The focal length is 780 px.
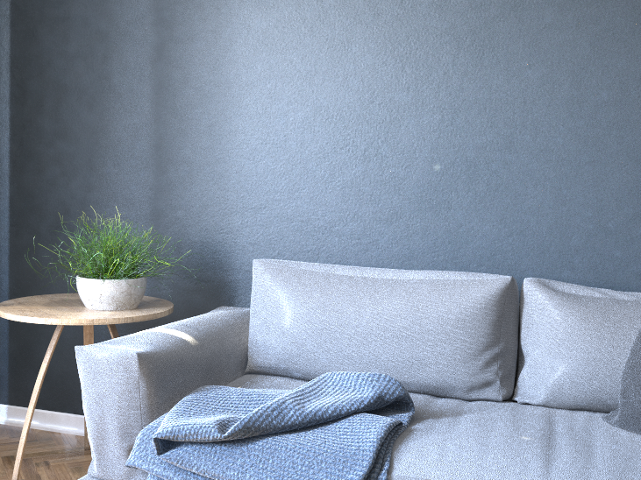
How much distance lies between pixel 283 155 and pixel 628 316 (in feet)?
4.30

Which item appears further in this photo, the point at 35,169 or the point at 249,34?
the point at 35,169

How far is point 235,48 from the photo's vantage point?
2.89 metres

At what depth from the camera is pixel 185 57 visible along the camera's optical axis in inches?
116

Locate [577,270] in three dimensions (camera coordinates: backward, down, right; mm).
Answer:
(-2583, 100, 849)

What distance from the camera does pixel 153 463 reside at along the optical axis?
195cm

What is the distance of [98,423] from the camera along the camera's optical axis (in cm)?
209

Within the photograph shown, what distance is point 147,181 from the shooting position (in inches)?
119

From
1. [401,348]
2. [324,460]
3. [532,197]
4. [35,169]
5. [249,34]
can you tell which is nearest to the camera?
[324,460]

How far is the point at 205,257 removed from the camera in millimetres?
2975

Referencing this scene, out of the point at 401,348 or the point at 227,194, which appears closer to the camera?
the point at 401,348

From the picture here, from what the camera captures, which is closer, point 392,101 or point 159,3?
point 392,101

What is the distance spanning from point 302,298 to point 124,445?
28.1 inches

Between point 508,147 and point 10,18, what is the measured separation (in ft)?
6.79

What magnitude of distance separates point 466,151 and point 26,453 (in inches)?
78.0

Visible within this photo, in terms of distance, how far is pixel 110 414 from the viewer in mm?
2078

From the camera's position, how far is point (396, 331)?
2.37 metres

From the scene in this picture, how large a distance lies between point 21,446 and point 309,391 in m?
1.10

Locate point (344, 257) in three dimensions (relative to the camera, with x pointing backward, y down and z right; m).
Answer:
(-2.81, 0.06, 0.09)

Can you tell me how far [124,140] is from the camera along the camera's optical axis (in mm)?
3050

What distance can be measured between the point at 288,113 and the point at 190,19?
53 centimetres

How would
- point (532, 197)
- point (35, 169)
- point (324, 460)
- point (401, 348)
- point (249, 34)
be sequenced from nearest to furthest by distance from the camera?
point (324, 460)
point (401, 348)
point (532, 197)
point (249, 34)
point (35, 169)

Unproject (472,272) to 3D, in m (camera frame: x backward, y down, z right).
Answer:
(-2.45, 0.10, 0.48)
